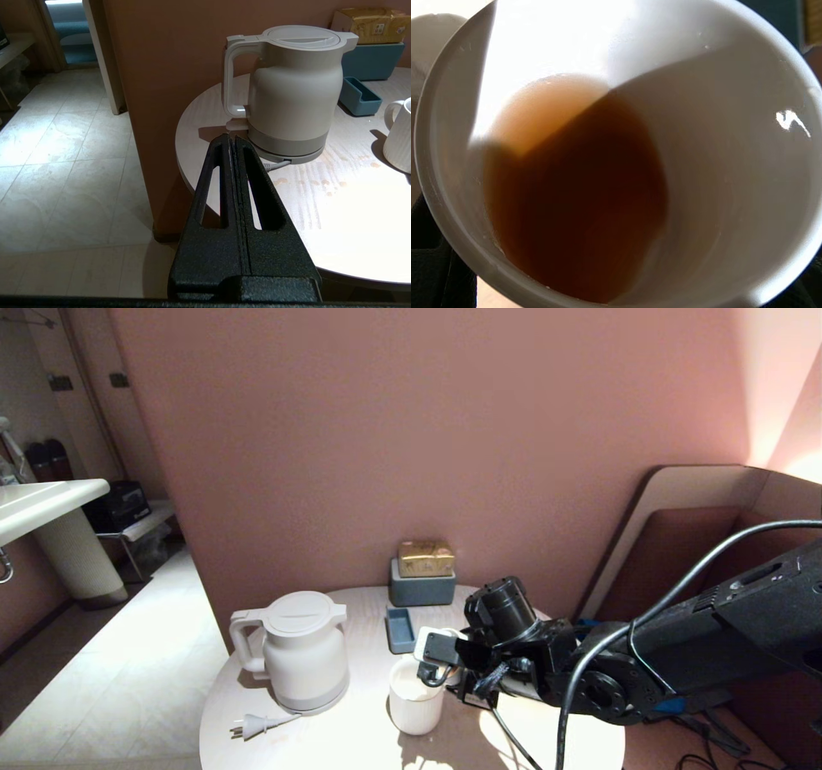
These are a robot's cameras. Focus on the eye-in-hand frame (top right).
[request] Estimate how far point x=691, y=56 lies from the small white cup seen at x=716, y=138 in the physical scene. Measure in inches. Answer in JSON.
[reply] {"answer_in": 1.0}
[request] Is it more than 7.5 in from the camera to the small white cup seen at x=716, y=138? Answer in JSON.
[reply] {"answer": false}
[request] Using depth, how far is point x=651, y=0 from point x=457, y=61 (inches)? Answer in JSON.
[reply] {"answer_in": 1.9}
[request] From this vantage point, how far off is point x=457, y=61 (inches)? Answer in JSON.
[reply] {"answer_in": 2.9}
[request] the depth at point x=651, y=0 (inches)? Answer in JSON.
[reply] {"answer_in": 3.5}
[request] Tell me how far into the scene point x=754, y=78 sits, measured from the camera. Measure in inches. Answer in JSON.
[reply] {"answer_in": 3.5}
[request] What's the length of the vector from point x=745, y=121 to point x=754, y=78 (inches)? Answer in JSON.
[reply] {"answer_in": 0.5}
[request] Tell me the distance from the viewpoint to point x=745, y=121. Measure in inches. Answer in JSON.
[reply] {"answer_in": 3.7}
